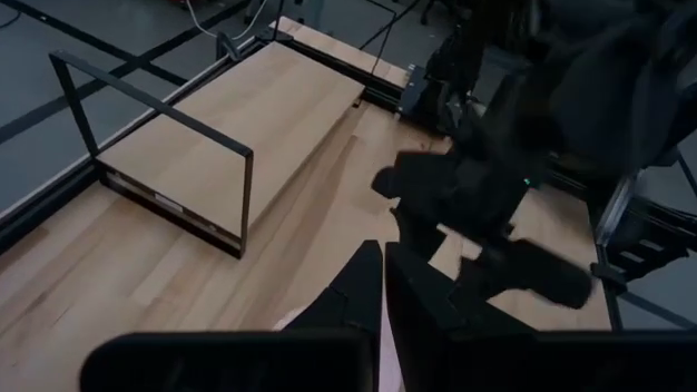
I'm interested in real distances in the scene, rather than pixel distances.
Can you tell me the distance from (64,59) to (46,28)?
86.82 inches

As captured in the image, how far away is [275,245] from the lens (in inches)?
18.10

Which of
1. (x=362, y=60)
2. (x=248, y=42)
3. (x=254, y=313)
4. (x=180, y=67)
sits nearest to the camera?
(x=254, y=313)

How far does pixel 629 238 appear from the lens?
70.9cm

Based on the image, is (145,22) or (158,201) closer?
(158,201)

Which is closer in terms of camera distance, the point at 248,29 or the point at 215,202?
the point at 215,202

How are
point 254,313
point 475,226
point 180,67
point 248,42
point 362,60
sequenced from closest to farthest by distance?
point 475,226, point 254,313, point 248,42, point 362,60, point 180,67

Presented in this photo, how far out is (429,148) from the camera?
0.68 m

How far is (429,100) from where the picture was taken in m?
0.71

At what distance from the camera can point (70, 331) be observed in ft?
1.11

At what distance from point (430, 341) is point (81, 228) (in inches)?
18.32

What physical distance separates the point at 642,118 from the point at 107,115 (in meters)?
1.93

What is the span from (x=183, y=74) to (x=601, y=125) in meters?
2.15

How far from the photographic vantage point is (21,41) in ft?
5.83

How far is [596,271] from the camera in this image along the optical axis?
1.924ft

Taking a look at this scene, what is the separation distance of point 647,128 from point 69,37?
8.183 feet

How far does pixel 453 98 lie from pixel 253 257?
1.589 feet

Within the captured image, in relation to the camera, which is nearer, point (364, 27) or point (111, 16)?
point (111, 16)

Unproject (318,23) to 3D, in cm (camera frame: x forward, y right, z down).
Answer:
(261.1, -21.5, -124.7)

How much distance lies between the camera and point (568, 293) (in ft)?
0.73

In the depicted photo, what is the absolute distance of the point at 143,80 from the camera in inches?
72.60

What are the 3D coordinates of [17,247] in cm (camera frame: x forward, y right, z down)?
(37.2, -34.5, 5.4)

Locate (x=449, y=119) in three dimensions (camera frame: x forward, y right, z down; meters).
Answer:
(0.700, 0.196, -0.148)
